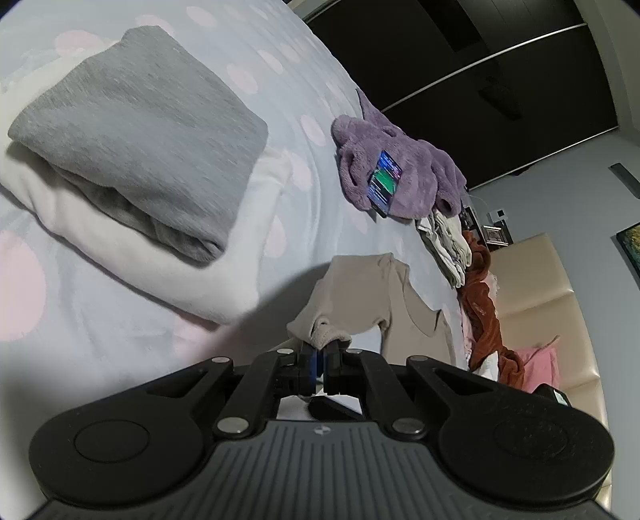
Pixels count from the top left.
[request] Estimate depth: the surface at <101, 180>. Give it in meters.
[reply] 0.142 m.
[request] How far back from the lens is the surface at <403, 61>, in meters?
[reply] 1.642 m.
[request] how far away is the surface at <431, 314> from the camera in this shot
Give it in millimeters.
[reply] 718 mm.
